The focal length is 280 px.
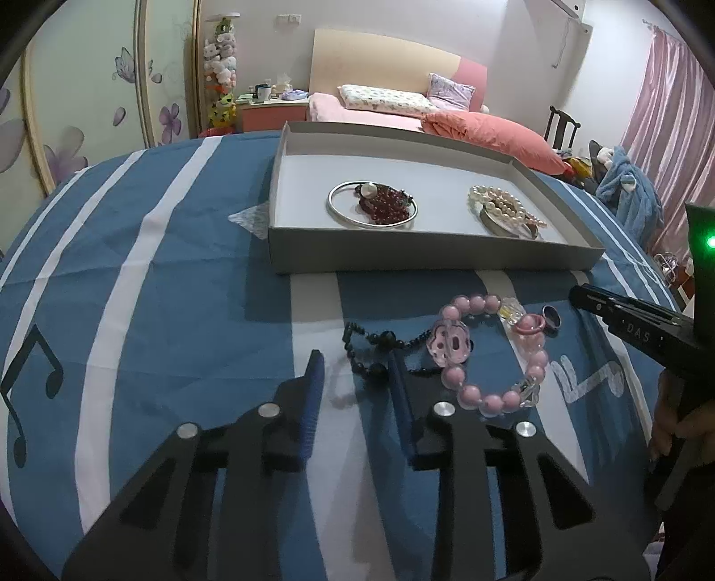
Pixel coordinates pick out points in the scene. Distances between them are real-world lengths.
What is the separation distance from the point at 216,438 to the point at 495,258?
19.4 centimetres

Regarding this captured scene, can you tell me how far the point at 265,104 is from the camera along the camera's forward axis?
4.676 ft

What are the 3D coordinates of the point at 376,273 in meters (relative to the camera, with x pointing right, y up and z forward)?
(0.012, 0.011, 0.171)

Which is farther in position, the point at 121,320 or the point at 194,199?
the point at 194,199

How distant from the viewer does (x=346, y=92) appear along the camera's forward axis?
1498 millimetres

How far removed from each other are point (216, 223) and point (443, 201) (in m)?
0.202

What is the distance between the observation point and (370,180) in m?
0.250

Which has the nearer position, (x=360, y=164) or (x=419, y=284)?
(x=419, y=284)

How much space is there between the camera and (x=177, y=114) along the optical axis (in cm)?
120.2

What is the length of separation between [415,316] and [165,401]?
14.3 centimetres

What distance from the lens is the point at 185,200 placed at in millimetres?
199

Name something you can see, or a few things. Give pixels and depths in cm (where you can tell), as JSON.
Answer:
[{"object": "metal cuff", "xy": [494, 223], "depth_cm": 22.1}, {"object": "black bead chain", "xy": [378, 351]}, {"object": "grey cardboard tray", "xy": [429, 257], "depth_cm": 16.9}, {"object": "metal ring", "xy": [551, 317]}, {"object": "pink bead bracelet", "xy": [485, 349]}]

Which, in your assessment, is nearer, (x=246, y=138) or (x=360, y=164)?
(x=360, y=164)

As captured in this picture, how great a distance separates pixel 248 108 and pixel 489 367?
77.27 inches

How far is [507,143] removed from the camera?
101.1 centimetres

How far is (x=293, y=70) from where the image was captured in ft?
4.960

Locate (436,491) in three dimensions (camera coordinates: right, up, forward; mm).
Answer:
(36, -89, 95)

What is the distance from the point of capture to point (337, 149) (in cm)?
28.1
